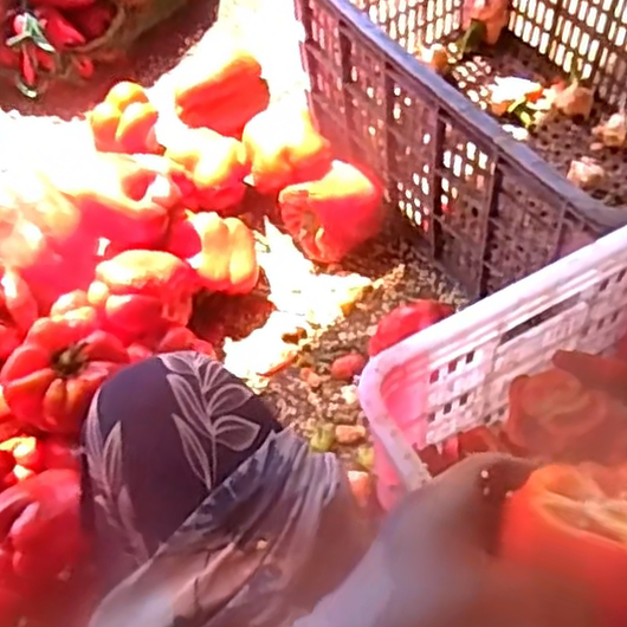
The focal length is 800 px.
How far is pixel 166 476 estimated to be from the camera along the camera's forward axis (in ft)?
1.394

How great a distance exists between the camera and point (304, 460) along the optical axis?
0.441 m

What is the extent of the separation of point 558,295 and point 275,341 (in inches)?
16.05

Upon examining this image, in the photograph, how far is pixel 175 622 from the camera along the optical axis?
403 mm

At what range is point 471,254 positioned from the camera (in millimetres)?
891

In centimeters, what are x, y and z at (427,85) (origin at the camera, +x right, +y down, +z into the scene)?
(10.6, -21.0, 74.7)

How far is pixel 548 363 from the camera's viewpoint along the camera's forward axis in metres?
0.733

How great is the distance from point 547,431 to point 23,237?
566 millimetres

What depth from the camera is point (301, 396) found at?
91.3 centimetres

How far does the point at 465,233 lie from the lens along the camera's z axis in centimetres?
87.7

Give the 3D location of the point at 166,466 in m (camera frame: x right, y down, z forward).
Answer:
(-0.078, 0.082, 0.426)

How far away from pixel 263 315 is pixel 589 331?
399 mm

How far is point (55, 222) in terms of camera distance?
0.871m

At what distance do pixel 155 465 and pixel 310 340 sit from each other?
530 mm

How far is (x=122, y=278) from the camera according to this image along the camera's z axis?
0.818 m

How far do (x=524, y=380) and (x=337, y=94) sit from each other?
437mm

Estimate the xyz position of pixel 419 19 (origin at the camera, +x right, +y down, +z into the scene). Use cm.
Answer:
(14.8, -40.7, 112.2)
